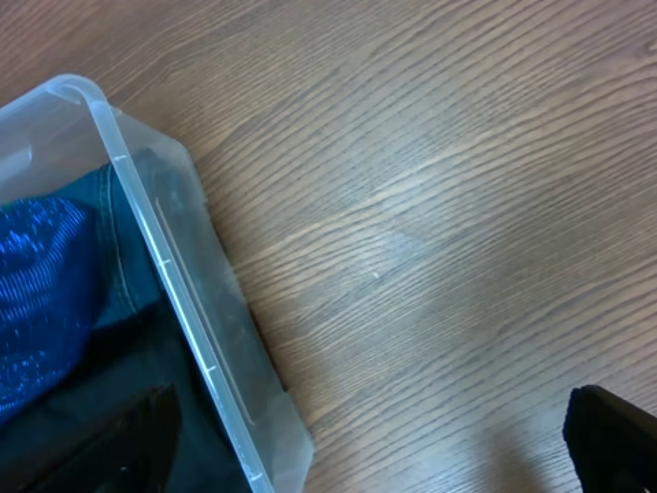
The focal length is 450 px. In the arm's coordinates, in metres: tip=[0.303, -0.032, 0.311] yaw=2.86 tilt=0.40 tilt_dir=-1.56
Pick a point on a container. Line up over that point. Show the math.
Container: at (58, 132)
Spot straight below the gripper: (415, 266)
Error right in the image ≈ -0.287 m
Error up in the image ≈ 0.113 m
Image right, in the arm's axes = (cos(yaw), sin(yaw)) = (cos(2.86), sin(2.86)) = (-0.961, 0.278)
Image up, in the arm's axes = (-sin(yaw), cos(yaw)) = (-0.278, -0.961)
Move = error right × image right + error up × image up = -0.287 × (-0.961, 0.278) + 0.113 × (-0.278, -0.961) = (0.244, -0.188) m
Target = tip + move = (0.303, -0.032) + (0.244, -0.188) = (0.547, -0.220) m
Length of the move = √(0.244² + (-0.188)²) = 0.308 m
Lined up to begin with (within 0.02 m)? 0.308 ≥ 0.02, so no
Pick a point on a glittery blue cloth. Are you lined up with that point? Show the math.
Glittery blue cloth: at (18, 269)
Spot straight below the gripper: (415, 266)
Error right in the image ≈ -0.293 m
Error up in the image ≈ 0.004 m
Image right, in the arm's axes = (cos(yaw), sin(yaw)) = (cos(2.86), sin(2.86)) = (-0.961, 0.278)
Image up, in the arm's axes = (-sin(yaw), cos(yaw)) = (-0.278, -0.961)
Move = error right × image right + error up × image up = -0.293 × (-0.961, 0.278) + 0.004 × (-0.278, -0.961) = (0.280, -0.085) m
Target = tip + move = (0.303, -0.032) + (0.280, -0.085) = (0.583, -0.117) m
Length of the move = √(0.280² + (-0.085)²) = 0.293 m
Lined up (within 0.02 m)? 0.293 ≥ 0.02, so no
